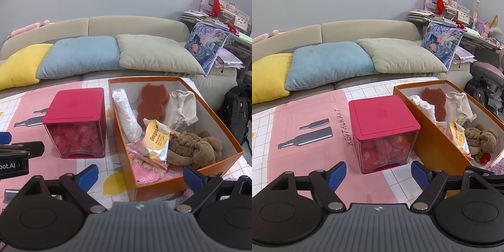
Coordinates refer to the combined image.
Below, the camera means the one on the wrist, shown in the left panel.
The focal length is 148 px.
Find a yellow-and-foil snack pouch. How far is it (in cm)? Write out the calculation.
Pixel: (157, 141)
Edges: (144, 161), (164, 125)
Span in pixels = √((164 - 144)² + (161 - 125)²) = 41 px
Real span ≈ 8.1 cm
Distance = focal length · real span / span in pixels = 148 · 8.1 / 41 = 29.2 cm
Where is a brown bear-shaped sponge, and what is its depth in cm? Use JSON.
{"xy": [151, 104], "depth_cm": 37.4}
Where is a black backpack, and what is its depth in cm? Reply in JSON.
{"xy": [235, 112], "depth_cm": 76.7}
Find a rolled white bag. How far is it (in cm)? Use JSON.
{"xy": [126, 115], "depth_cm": 28.5}
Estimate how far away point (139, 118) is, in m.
0.38
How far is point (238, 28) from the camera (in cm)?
108.5
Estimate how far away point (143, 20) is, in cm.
105.7
